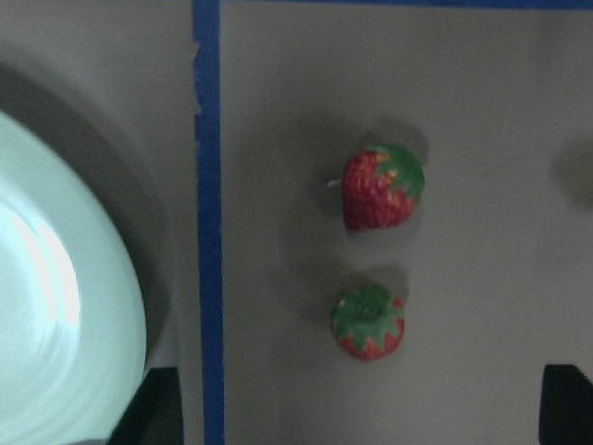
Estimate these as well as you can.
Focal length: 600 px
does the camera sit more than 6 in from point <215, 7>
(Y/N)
Y
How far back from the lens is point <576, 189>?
0.255 m
